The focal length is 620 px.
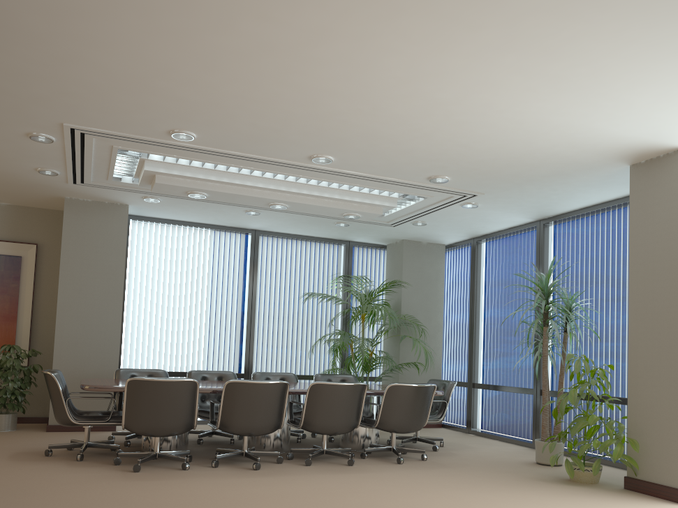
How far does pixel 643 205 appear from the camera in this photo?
226 inches

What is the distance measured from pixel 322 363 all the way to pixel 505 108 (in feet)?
20.4

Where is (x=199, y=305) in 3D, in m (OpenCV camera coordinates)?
(-2.14, 0.79, 9.42)

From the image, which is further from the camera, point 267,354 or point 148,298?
point 267,354

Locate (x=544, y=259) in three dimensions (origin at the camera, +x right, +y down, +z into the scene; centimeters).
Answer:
(273, 7, 818)

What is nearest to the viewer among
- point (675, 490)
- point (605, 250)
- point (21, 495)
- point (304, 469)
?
point (21, 495)

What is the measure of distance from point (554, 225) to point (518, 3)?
5284 mm

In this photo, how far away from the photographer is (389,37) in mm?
3839

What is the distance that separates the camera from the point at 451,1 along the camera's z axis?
3439mm

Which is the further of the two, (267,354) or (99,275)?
(267,354)

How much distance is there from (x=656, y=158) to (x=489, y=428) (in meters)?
4.84

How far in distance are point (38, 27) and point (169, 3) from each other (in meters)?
0.94

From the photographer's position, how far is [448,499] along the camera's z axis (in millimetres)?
4768

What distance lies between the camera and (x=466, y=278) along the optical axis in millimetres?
10020

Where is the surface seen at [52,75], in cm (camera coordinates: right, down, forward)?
(-205, -127, 458)

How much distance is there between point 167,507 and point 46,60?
126 inches

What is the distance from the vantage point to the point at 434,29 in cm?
373

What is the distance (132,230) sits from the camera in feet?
30.1

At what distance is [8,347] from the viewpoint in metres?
7.82

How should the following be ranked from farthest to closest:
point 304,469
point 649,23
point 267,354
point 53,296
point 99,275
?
point 267,354, point 53,296, point 99,275, point 304,469, point 649,23

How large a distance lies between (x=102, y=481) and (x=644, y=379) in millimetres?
4798

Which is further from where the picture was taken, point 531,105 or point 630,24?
point 531,105

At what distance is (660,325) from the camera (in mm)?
5388
